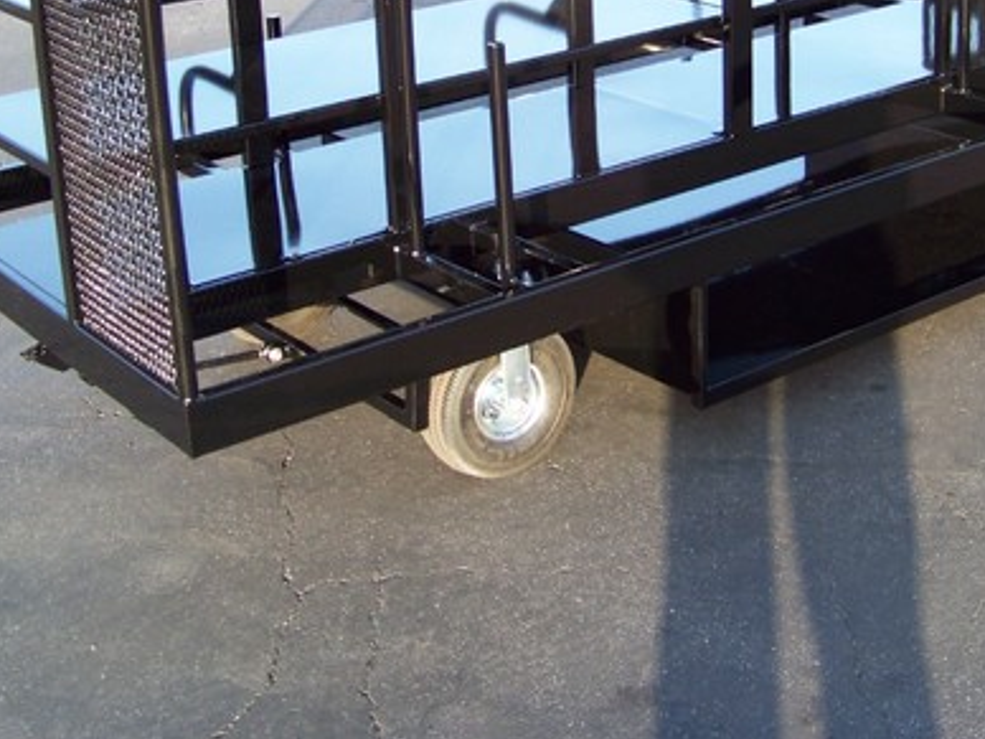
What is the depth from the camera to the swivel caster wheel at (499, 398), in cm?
314.6
